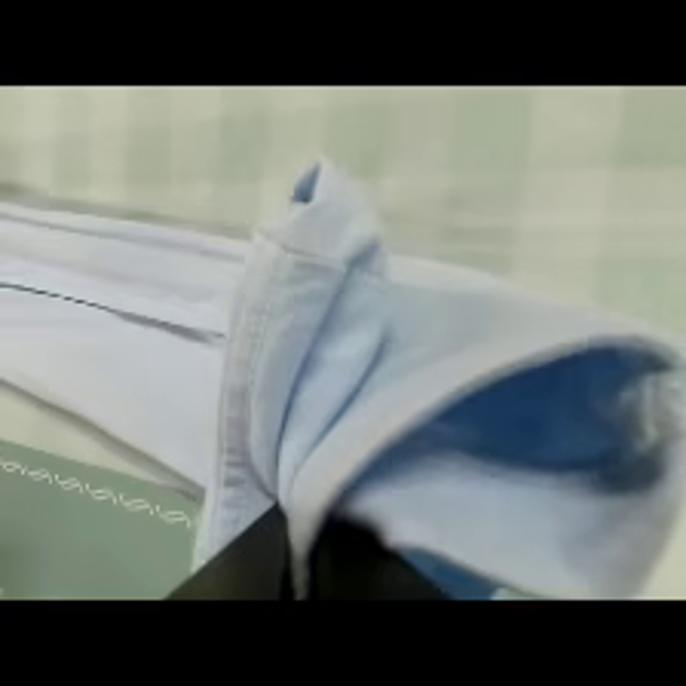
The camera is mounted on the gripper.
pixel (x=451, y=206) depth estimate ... 35 cm
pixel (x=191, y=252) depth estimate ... 44 cm
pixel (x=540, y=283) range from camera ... 33 cm
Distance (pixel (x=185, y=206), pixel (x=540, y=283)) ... 23 cm
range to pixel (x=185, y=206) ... 45 cm
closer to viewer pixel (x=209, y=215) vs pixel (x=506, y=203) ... Pixel (x=506, y=203)
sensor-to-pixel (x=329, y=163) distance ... 39 cm
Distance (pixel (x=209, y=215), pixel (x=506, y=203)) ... 19 cm
